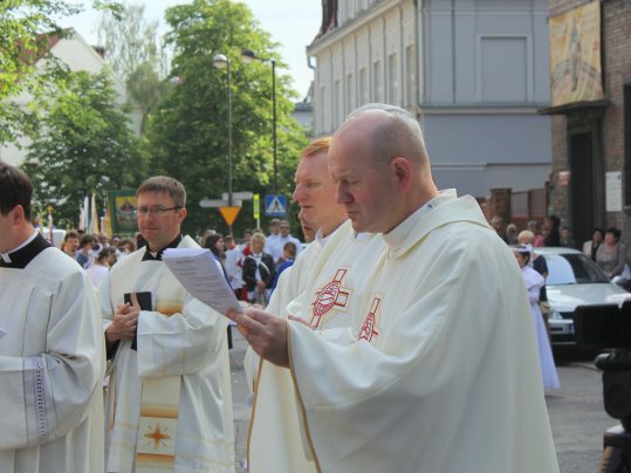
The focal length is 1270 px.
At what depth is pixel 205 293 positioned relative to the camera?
390 cm

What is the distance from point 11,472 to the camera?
5.18m

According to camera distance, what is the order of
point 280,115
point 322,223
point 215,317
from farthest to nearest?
1. point 280,115
2. point 215,317
3. point 322,223

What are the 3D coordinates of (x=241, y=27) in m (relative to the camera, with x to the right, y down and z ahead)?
(-3.36, -9.53, 57.77)

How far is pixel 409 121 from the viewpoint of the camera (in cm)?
393

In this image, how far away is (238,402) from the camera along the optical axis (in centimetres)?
1335

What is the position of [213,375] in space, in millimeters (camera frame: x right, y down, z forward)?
(-568, 774, 7067)

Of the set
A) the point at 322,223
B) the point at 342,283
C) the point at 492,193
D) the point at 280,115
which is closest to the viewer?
the point at 342,283

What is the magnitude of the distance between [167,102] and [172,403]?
51909mm

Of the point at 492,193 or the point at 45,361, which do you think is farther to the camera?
the point at 492,193

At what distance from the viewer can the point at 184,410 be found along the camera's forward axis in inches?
271

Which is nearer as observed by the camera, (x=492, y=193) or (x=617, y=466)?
(x=617, y=466)

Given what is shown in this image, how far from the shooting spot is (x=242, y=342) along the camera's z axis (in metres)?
21.2

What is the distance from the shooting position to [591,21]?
2861cm

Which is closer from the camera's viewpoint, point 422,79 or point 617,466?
point 617,466

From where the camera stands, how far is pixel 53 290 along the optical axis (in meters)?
5.22

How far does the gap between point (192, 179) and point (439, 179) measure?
45.5 ft

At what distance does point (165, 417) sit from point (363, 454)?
3.39 m

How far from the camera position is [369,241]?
15.8ft

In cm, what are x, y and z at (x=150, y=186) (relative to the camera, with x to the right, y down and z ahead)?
(-91, -27, 699)

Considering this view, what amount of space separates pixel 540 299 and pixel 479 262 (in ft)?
36.0

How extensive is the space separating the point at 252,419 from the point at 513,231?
2379cm

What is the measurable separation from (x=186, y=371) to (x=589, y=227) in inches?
966
